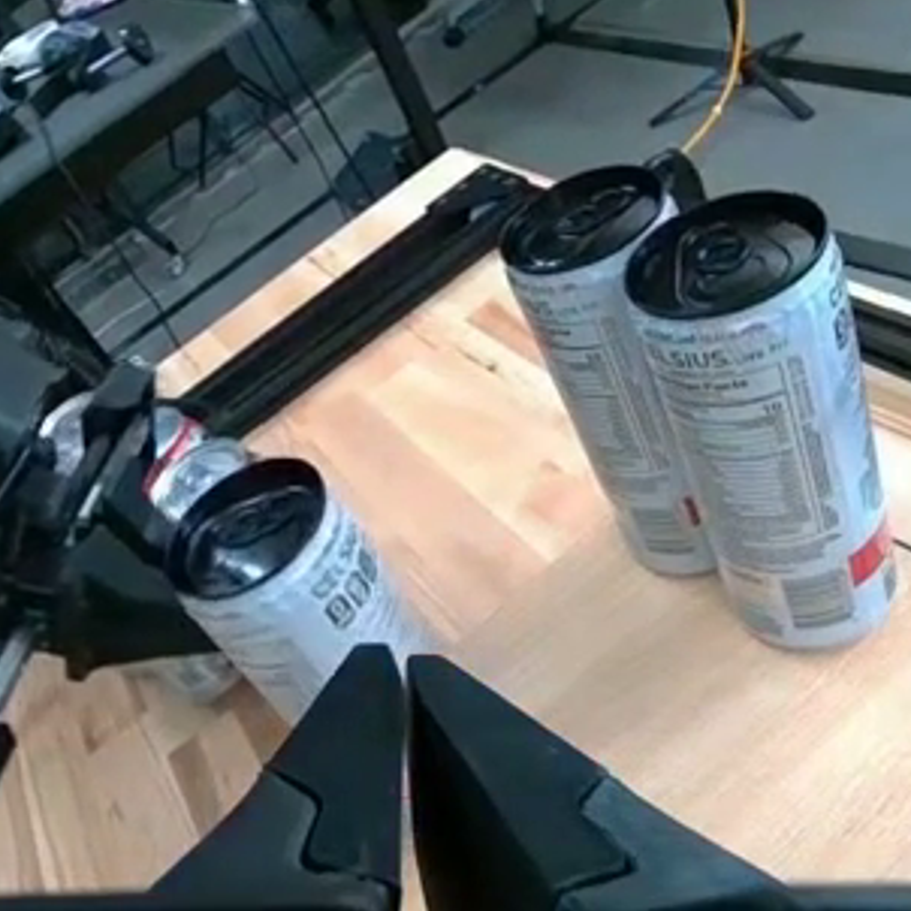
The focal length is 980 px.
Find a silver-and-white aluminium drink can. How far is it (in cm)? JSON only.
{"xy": [282, 577], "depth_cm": 29.2}
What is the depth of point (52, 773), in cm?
56.9
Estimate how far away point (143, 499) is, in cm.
36.7
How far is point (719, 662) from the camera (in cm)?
36.7
